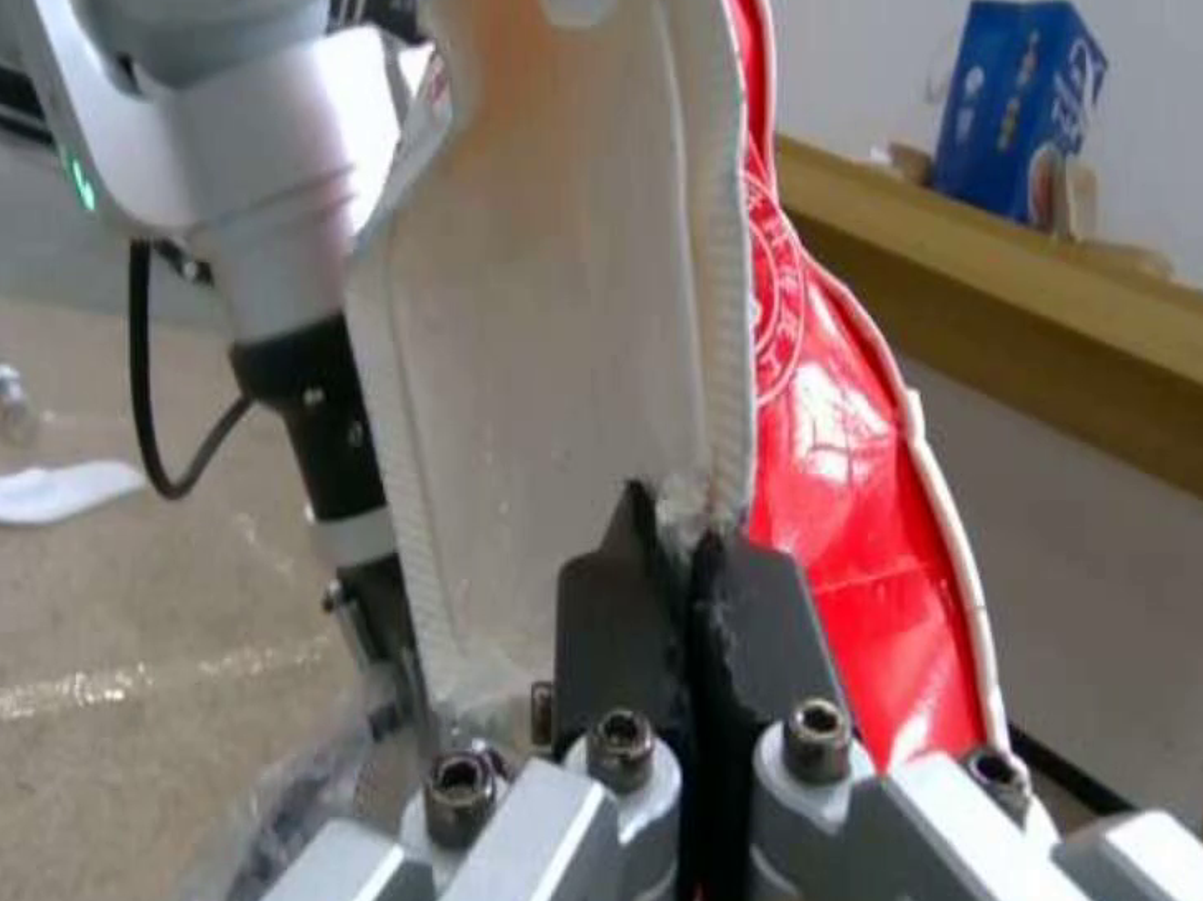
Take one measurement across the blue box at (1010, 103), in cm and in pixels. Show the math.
Actual span ~ 23.1 cm
Edges: (951, 88), (1087, 124)
Apparent span = sqrt((1087 - 951)**2 + (124 - 88)**2) = 141 px
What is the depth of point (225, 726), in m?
0.85
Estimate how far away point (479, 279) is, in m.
0.15
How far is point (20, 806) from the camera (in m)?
0.69
